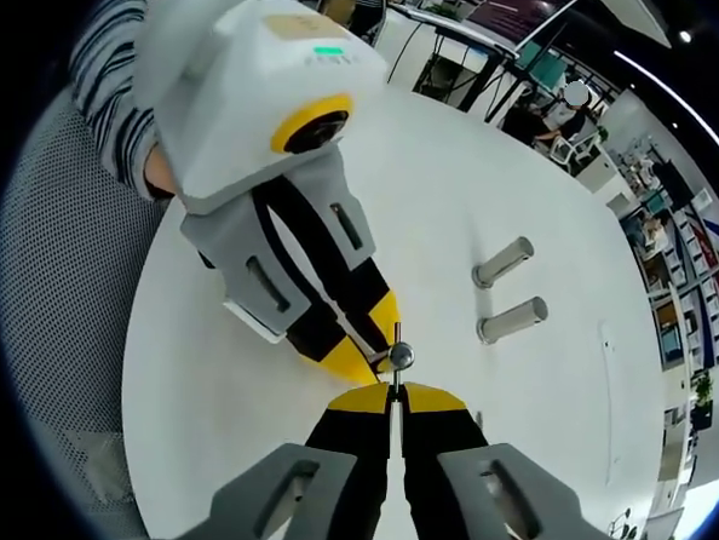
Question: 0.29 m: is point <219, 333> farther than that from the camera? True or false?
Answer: False.

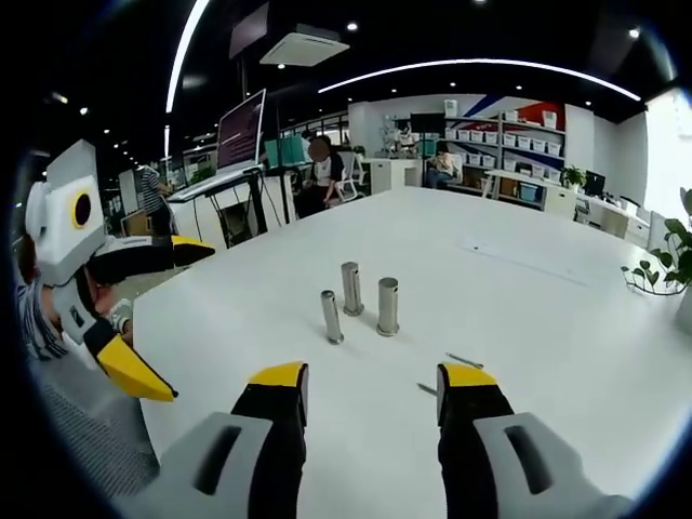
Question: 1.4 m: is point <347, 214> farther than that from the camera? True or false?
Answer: False.

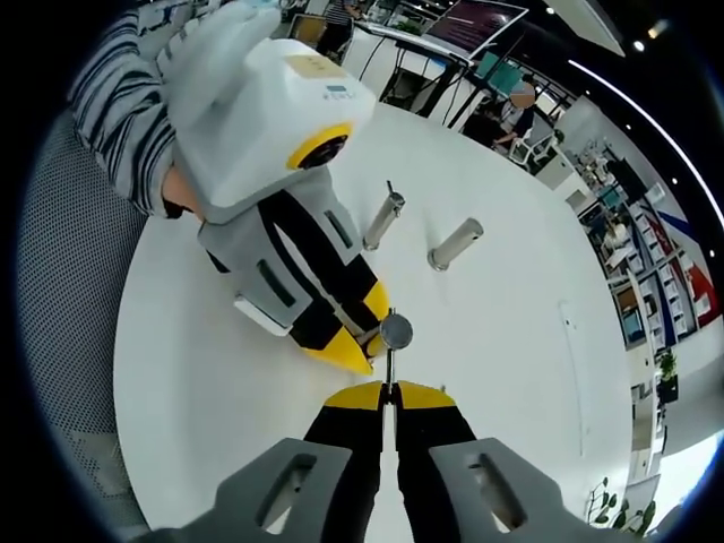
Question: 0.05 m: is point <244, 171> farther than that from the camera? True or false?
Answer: True.

